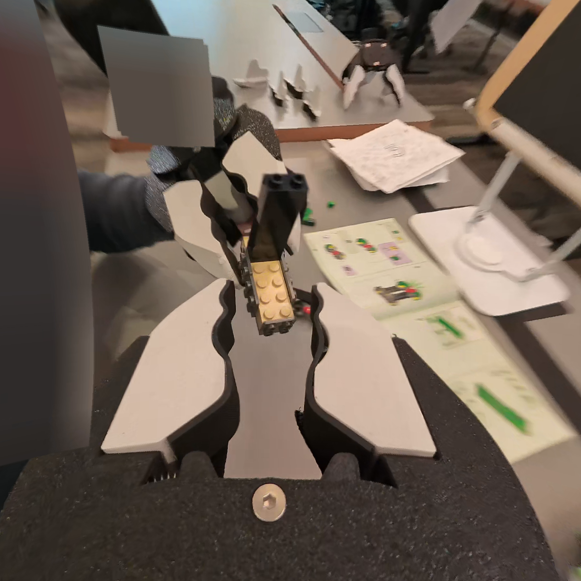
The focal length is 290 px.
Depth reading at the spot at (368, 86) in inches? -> 32.8 in.
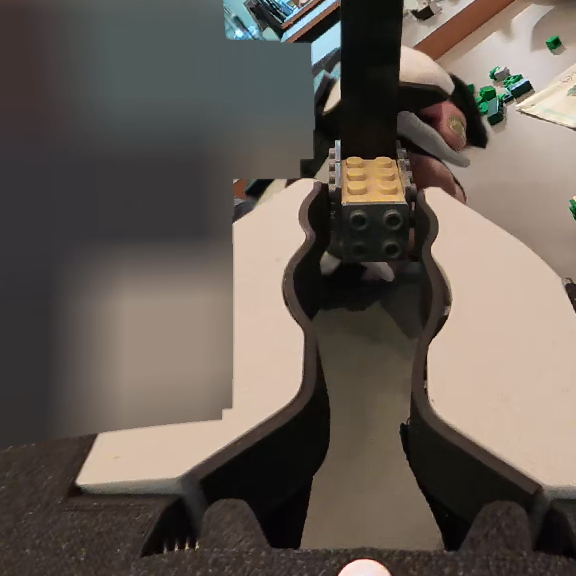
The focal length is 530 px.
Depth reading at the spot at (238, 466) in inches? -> 2.7 in.
